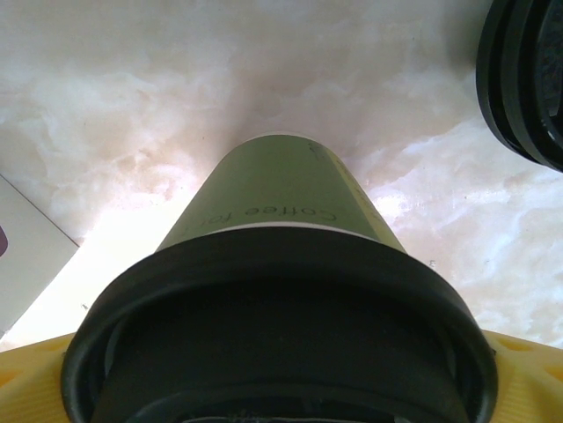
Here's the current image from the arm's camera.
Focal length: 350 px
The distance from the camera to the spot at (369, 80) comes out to 5.6 inches.
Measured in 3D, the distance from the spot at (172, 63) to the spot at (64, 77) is 1.8 inches.
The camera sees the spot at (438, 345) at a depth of 2.7 inches.
